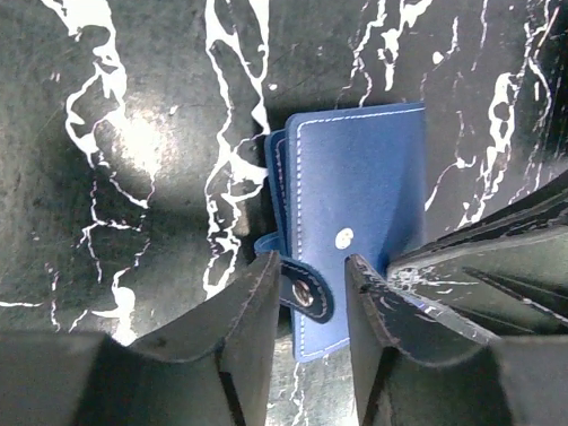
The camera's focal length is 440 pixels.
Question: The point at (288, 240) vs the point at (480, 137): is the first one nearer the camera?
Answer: Yes

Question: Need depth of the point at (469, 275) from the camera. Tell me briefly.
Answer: The point at (469, 275) has a depth from the camera of 17.2 cm.

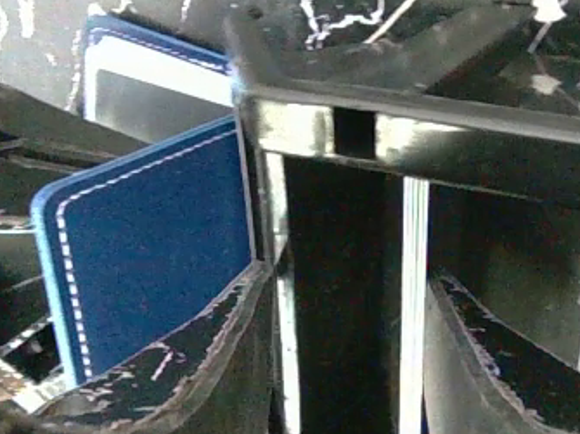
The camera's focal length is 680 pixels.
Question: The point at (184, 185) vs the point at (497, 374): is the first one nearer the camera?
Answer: No

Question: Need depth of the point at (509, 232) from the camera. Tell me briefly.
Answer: The point at (509, 232) has a depth from the camera of 15.0 cm.

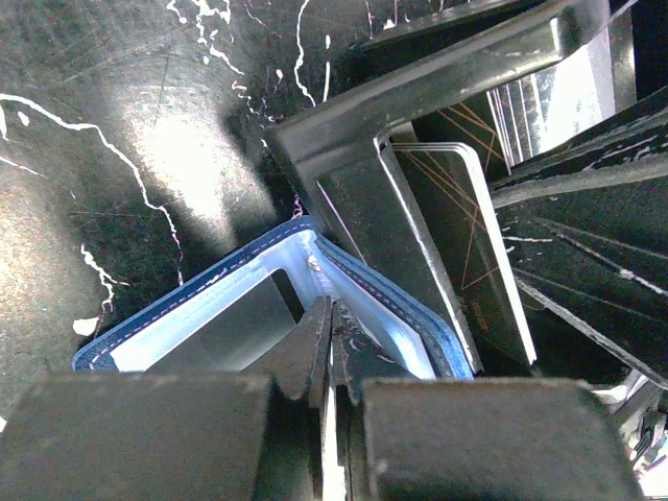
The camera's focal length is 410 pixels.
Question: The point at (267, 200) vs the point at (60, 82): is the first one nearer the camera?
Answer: No

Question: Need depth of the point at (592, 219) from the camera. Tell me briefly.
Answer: The point at (592, 219) has a depth from the camera of 9.6 cm.

